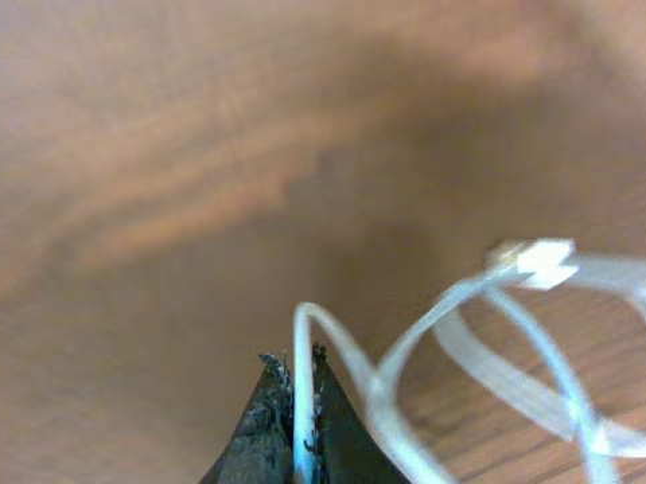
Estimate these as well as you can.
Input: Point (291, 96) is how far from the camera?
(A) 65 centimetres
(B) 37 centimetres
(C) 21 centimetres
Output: (C) 21 centimetres
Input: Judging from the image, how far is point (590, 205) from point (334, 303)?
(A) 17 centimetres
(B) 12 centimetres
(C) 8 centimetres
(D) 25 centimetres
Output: (B) 12 centimetres
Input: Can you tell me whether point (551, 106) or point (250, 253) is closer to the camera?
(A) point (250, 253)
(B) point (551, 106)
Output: (A) point (250, 253)
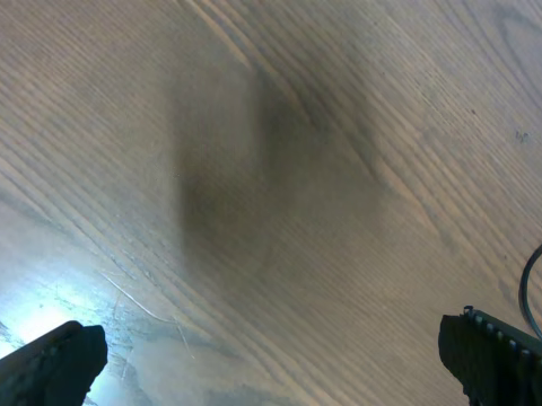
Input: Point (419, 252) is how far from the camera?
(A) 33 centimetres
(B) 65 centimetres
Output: (A) 33 centimetres
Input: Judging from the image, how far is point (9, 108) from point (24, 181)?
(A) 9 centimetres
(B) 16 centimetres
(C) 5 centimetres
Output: (C) 5 centimetres
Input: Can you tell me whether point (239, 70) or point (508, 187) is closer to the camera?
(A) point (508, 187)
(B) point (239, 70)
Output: (B) point (239, 70)
